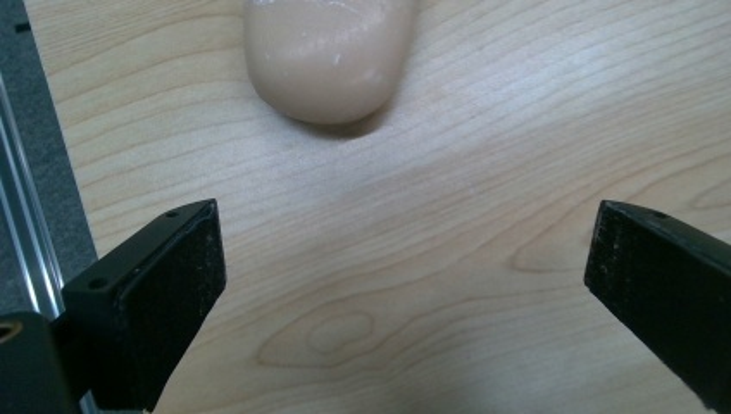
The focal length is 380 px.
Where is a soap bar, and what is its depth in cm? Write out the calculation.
Position in the image: (326, 47)
Opposite edges: (247, 62), (404, 62)
Size in pixels = 404 − 247 = 157 px
True size ≈ 5.1 cm
Depth = focal length × true size ÷ size in pixels = 380 × 5.1 ÷ 157 = 12.3 cm
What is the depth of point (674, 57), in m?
0.14
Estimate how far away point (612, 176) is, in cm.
13.4
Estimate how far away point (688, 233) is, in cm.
7.2
